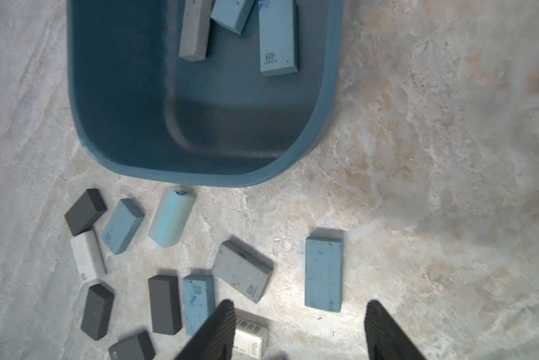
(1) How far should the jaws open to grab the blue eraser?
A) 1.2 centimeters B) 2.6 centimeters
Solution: B
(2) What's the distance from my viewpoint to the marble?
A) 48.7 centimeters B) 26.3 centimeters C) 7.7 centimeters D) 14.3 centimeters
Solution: D
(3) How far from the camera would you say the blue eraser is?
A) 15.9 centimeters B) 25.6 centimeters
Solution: A
